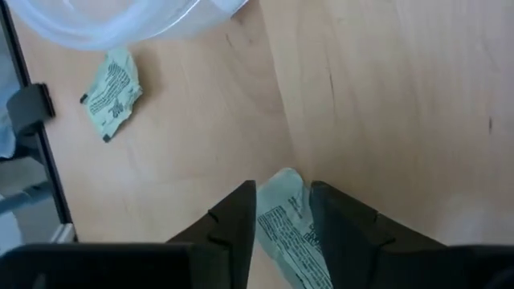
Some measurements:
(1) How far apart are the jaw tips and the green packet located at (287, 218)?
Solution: ~12 millimetres
